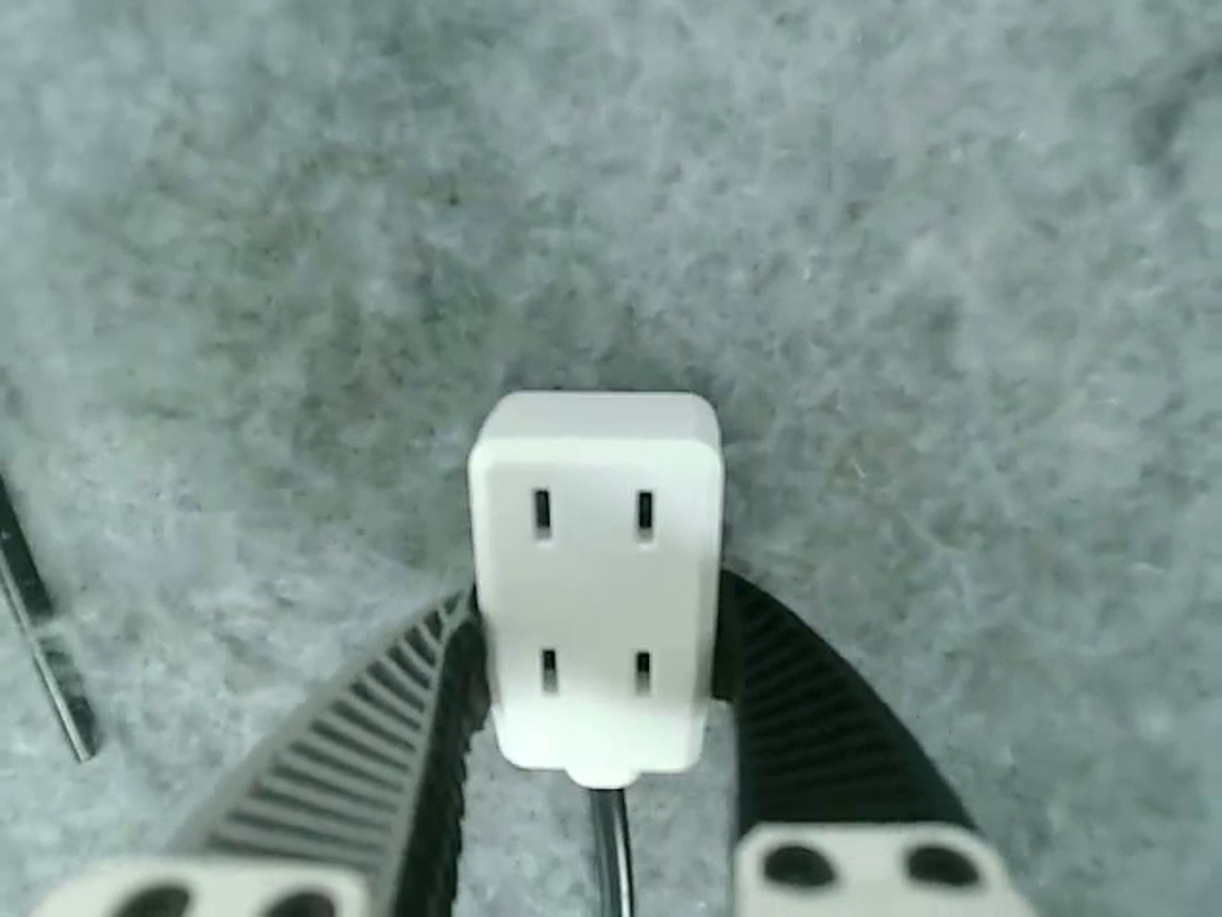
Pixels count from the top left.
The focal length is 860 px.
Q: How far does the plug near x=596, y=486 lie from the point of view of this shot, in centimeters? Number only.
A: 10.1
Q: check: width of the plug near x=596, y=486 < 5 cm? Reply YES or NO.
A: YES
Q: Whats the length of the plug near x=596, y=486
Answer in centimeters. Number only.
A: 5.4
